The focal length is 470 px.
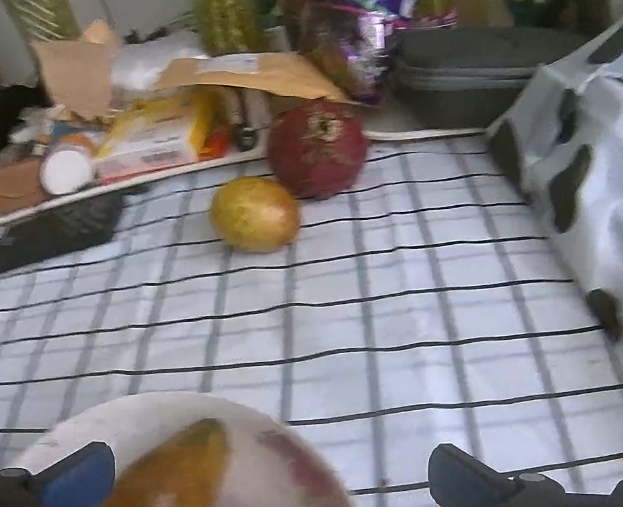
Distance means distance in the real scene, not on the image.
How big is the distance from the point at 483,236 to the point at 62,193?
15.36 inches

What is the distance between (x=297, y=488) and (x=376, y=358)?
0.288ft

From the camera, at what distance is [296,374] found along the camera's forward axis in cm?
25.3

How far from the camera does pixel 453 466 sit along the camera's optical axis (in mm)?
108

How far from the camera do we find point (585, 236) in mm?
256

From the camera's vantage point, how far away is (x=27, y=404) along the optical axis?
0.867 feet

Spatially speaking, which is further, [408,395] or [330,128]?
[330,128]

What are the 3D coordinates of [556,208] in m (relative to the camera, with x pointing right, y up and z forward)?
(0.158, 0.034, 0.281)

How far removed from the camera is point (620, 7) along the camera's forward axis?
0.360 metres

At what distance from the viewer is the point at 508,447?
0.197 m

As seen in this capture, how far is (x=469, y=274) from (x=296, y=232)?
125mm

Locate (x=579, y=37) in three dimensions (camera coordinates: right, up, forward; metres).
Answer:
(0.261, 0.220, 0.382)

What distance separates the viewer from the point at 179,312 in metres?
0.304

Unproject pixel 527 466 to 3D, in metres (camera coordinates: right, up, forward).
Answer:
(0.102, -0.093, 0.188)

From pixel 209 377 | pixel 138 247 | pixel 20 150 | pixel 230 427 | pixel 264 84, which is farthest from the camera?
pixel 20 150

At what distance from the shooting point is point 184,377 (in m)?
0.263

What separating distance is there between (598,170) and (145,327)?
31.1 cm

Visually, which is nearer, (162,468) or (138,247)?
(162,468)

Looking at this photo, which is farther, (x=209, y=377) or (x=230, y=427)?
(x=209, y=377)

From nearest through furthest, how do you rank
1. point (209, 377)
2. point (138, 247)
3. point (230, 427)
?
point (230, 427)
point (209, 377)
point (138, 247)

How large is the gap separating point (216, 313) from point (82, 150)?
26.1 centimetres

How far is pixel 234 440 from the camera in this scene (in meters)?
0.205

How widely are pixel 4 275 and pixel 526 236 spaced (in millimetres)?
440
